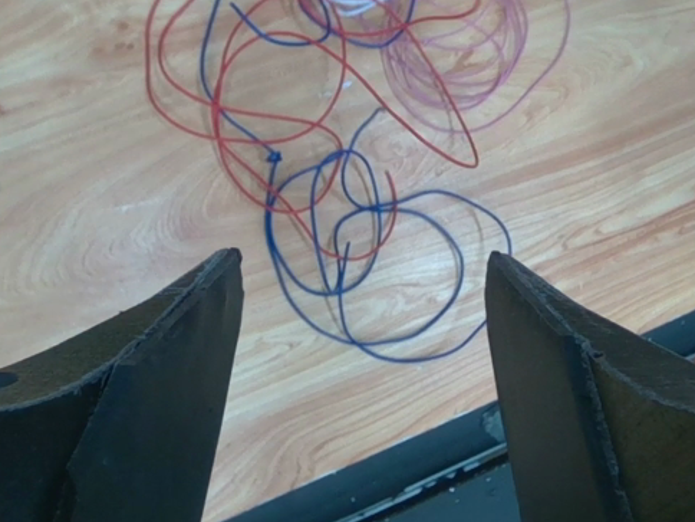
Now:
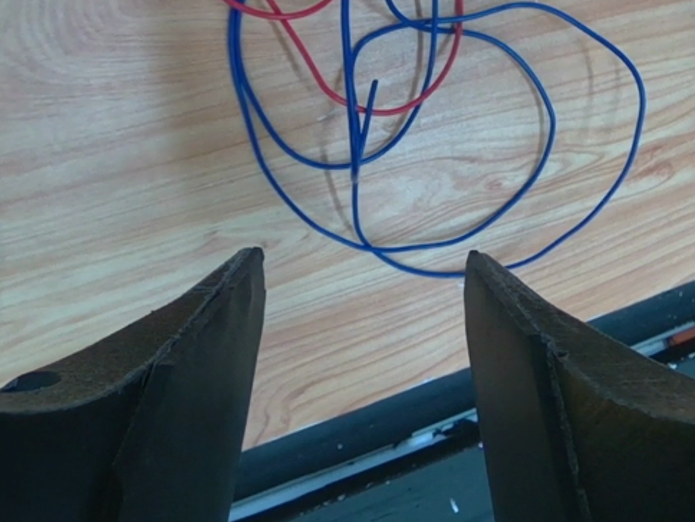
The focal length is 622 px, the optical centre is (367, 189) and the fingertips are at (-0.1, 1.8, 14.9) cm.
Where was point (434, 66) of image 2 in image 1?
[382, 230]
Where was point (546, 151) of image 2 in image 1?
[461, 276]
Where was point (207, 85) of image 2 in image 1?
[254, 252]
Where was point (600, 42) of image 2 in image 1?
[480, 209]
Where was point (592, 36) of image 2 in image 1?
[475, 206]
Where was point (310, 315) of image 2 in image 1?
[322, 392]
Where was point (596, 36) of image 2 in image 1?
[477, 206]
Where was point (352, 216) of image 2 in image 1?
[342, 323]
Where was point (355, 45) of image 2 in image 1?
[336, 223]
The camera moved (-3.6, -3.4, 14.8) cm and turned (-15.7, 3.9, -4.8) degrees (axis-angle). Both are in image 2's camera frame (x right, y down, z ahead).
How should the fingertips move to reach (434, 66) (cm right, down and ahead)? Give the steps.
In image 1: (382, 230)
Lens distortion: small
With the camera's turn undone = (382, 230) rotated by (15.7, -3.9, 4.8) degrees = (343, 57)
Disparity in x = 343 − 434 = -91 px
Pixels from centre = 343 − 367 = -24 px
Depth = (focal length × move right − pixels from centre × move ahead) / disparity = (622 × (-3.6) − (-24) × 14.8) / (-91) = (-2239.2 − (-355.2)) / (-91) = -1884 / (-91) = 20.7 cm
Right of the camera = (x − centre x) × depth / focal length = (434 − 367) × 20.7 / 622 = 2.2 cm
Down from the camera = (y − centre y) × depth / focal length = (66 − 189) × 20.7 / 622 = -4.1 cm
From the fingertips = (right, down, depth) − fingertips = (2.2, -4.1, 20.7) − (-0.1, 1.8, 14.9) = (2.3, -5.9, 5.8) cm
Would closing now pinch that exact spot? no
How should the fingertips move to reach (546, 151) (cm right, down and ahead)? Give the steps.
In image 1: (461, 276)
Lens distortion: small
With the camera's turn undone = (461, 276) rotated by (15.7, -3.9, 4.8) degrees = (417, 110)
Disparity in x = 417 − 546 = -129 px
Pixels from centre = 417 − 367 = 50 px
Depth = (focal length × move right − pixels from centre × move ahead) / disparity = (622 × (-3.6) − 50 × 14.8) / (-129) = (-2239.2 − 740) / (-129) = -2979.2 / (-129) = 23.1 cm
Right of the camera = (x − centre x) × depth / focal length = (546 − 367) × 23.1 / 622 = 6.6 cm
Down from the camera = (y − centre y) × depth / focal length = (151 − 189) × 23.1 / 622 = -1.4 cm
From the fingertips = (right, down, depth) − fingertips = (6.6, -1.4, 23.1) − (-0.1, 1.8, 14.9) = (6.7, -3.2, 8.2) cm
Would closing now pinch that exact spot? no
